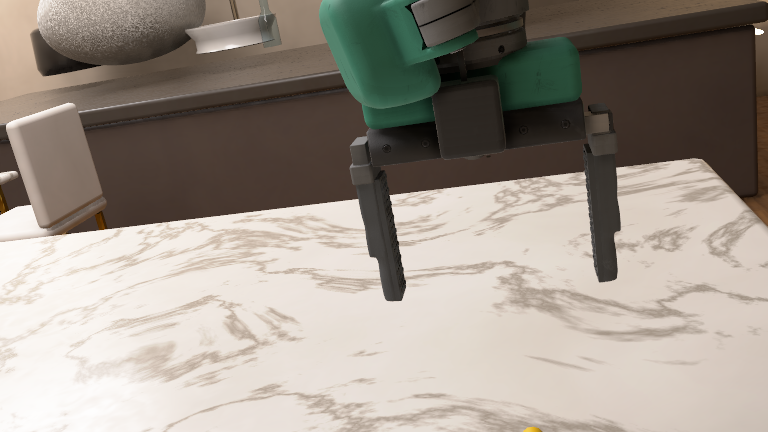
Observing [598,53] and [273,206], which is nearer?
[598,53]

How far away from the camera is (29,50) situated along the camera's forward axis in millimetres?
5489

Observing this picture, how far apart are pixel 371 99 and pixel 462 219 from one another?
73.8 centimetres

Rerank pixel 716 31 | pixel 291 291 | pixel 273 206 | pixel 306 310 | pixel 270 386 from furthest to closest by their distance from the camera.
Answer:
pixel 273 206, pixel 716 31, pixel 291 291, pixel 306 310, pixel 270 386

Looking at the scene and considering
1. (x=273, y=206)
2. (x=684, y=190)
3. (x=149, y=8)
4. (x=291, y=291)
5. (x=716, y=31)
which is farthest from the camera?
(x=149, y=8)

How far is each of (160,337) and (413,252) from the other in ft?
1.091

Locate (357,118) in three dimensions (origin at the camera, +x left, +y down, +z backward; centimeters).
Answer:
(11.7, -43.1, -323.7)

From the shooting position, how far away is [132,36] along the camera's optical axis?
12.989ft

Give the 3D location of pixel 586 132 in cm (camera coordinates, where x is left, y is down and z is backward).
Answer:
(-10.4, -4.3, -37.5)

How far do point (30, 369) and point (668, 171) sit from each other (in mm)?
902

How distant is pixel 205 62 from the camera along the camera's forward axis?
5.297 meters

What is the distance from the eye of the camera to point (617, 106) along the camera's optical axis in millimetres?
3040

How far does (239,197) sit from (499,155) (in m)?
1.229

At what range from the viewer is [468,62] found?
0.357 metres

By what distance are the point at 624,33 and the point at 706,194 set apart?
2.125 meters

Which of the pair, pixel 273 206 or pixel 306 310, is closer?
pixel 306 310

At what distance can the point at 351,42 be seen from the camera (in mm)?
316

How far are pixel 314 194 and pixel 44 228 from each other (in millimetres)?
1183

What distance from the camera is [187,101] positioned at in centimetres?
330.9

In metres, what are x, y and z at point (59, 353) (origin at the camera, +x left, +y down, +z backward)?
(0.378, 0.160, -0.851)

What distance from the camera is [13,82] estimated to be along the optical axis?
5597mm

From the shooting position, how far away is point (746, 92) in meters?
2.941

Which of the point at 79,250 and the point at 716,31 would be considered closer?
the point at 79,250
